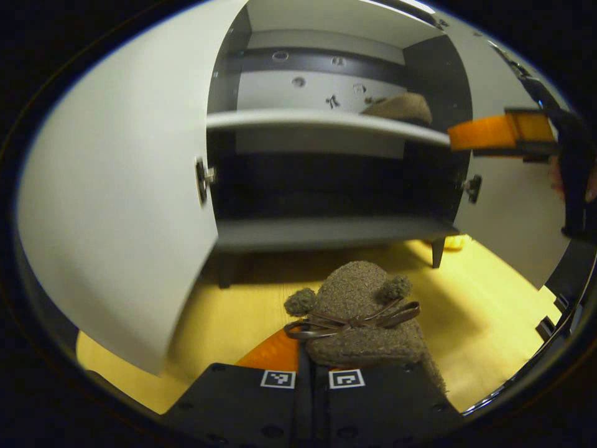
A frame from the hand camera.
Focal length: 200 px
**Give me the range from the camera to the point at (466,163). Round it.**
around 26 centimeters

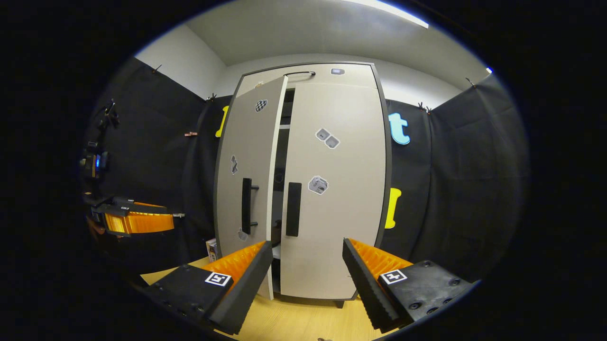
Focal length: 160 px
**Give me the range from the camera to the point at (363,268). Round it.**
around 8 centimeters

